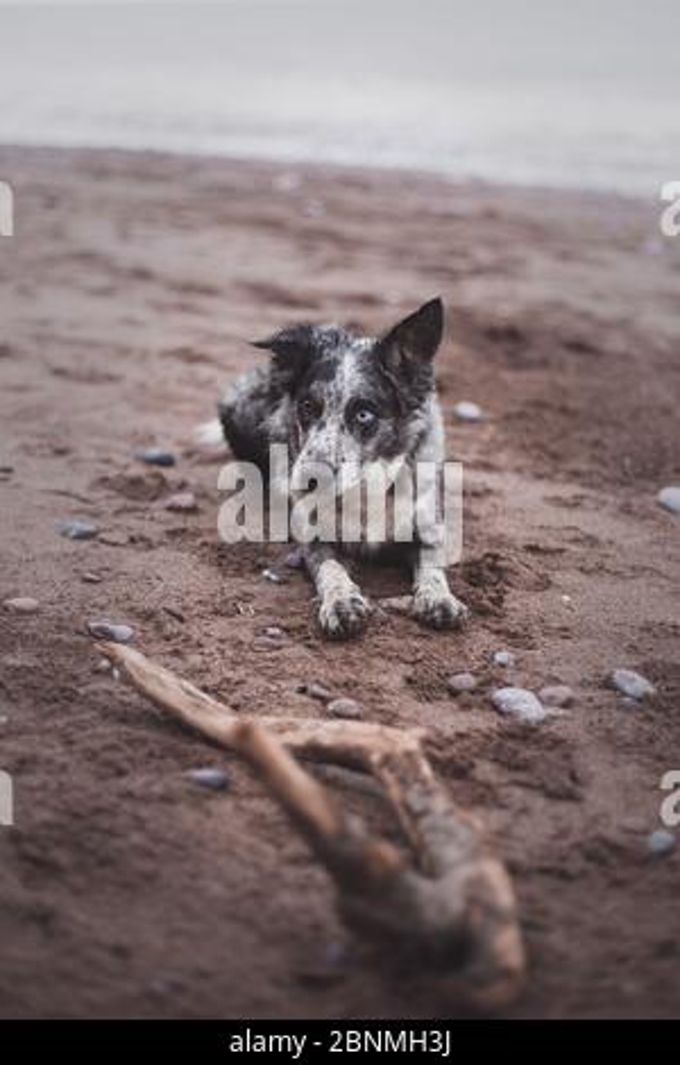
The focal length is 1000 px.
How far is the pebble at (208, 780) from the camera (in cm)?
292.2
